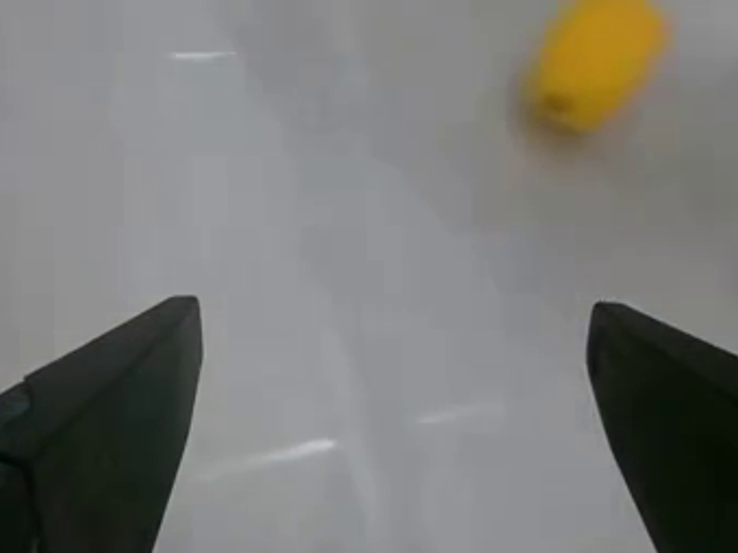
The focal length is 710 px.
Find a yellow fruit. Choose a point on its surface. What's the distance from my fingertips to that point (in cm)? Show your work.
Where the fingertips would meet: at (402, 325), depth ≈ 10.9 cm
Yellow fruit: at (604, 37), depth ≈ 26.3 cm
Forward = object depth − fingertip depth = 26.3 − 10.9 = 15.4 cm
Right of the fingertips ≈ 9.1 cm
Down from the fingertips ≈ -8.1 cm
Total distance = √(forward² + right² + down²) = √(15.4² + 9.1² + (-8.1)²) = 19.6 cm
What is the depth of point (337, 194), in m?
0.256
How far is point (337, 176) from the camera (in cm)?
26.0
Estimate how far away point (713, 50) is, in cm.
33.3
